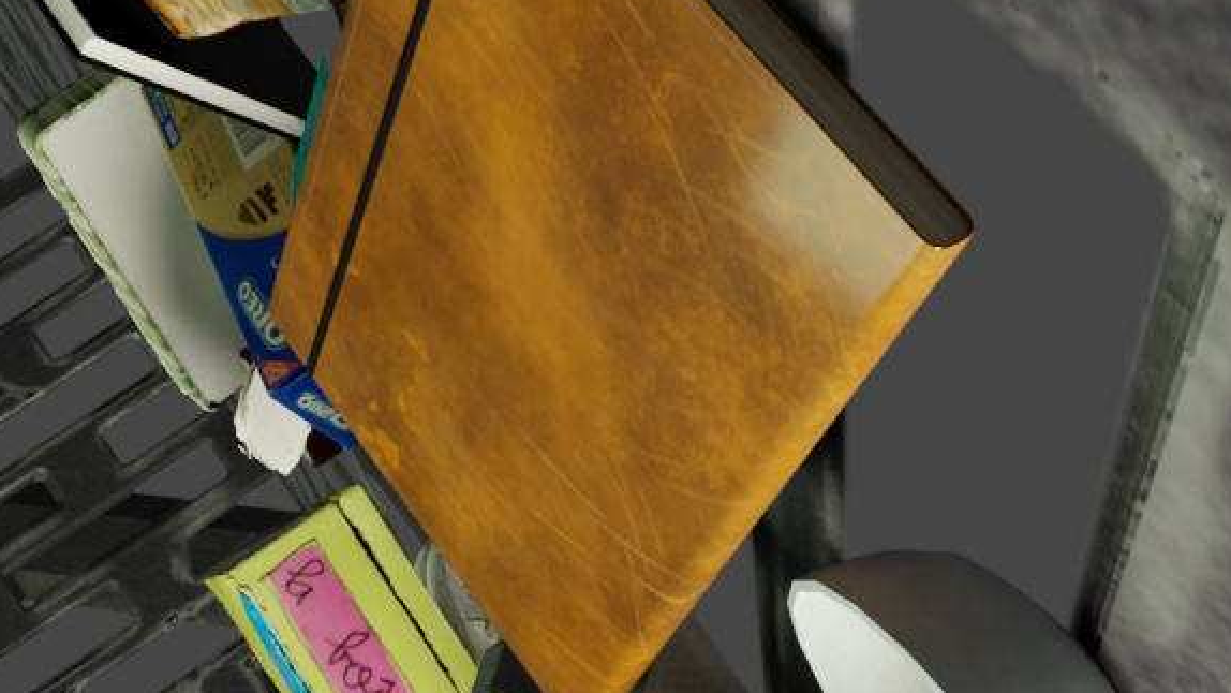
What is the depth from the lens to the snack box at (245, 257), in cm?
81.5
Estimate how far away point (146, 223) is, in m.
1.104
